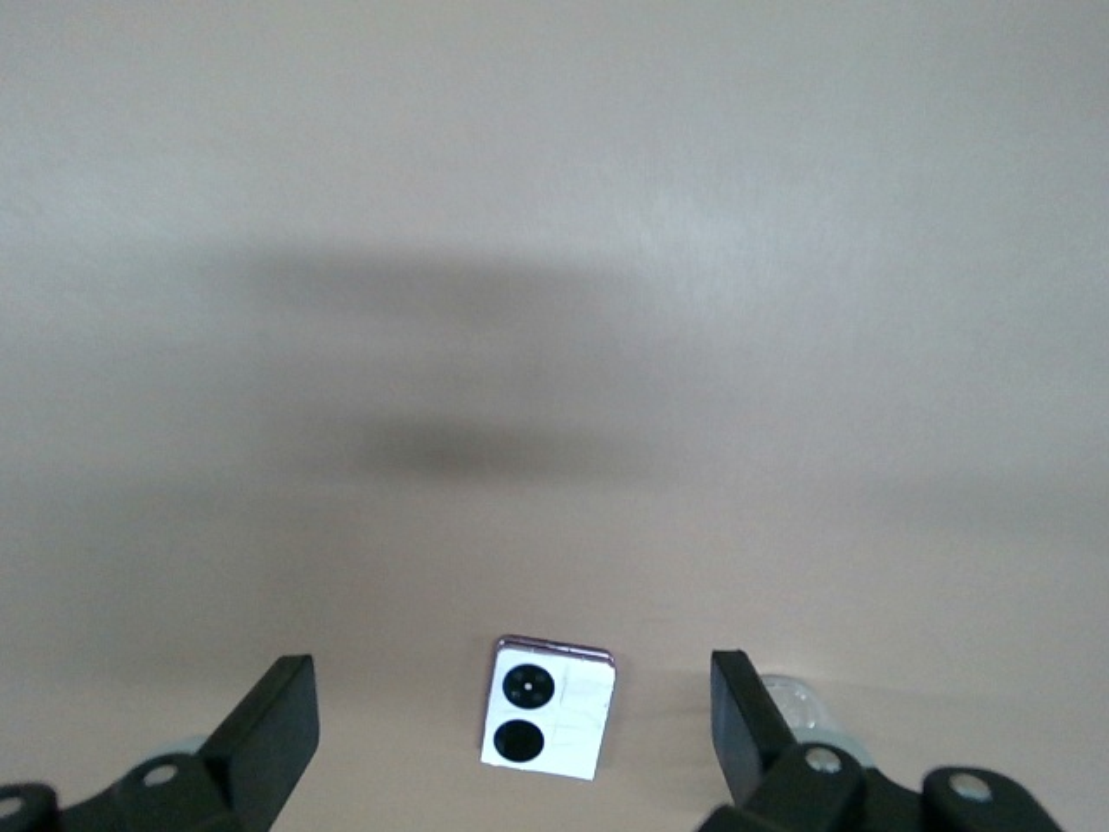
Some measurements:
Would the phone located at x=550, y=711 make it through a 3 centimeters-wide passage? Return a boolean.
False

